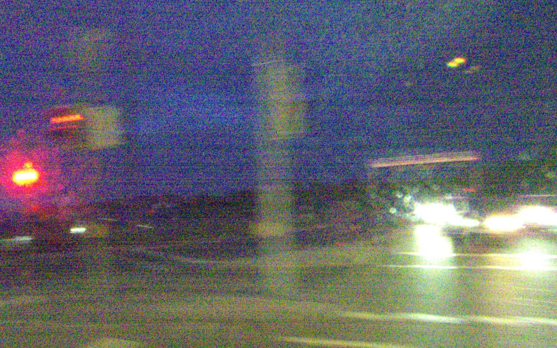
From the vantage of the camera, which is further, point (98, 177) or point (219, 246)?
point (219, 246)

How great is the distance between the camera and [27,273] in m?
9.02

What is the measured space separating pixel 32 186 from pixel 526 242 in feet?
56.0

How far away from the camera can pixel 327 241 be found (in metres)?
15.8

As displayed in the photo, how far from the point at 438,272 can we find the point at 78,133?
717 centimetres

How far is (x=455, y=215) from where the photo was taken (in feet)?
48.1

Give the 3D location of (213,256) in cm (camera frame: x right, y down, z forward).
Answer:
(-186, 225, 1159)

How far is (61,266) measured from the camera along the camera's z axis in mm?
10142

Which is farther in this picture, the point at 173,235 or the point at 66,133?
the point at 173,235

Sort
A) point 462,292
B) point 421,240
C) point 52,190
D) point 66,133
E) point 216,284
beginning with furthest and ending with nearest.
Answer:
point 52,190 → point 421,240 → point 216,284 → point 462,292 → point 66,133

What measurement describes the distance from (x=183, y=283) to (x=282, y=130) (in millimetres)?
3131

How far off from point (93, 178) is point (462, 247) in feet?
36.8

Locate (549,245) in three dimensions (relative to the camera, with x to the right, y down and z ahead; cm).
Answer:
(834, 218, 1372)

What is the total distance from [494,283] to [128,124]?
1540cm

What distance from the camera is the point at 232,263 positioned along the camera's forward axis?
913 cm

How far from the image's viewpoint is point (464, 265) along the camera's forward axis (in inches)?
379

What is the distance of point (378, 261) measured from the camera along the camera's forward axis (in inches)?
403

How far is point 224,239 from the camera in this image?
17.3 meters

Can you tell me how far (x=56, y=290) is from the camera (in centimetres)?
682

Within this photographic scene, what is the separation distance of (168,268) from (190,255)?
269cm

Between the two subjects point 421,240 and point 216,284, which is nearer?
point 216,284

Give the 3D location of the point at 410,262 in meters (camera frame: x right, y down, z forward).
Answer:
(3.07, 2.01, 10.01)

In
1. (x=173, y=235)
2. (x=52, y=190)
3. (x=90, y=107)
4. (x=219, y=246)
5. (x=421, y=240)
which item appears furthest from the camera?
(x=52, y=190)
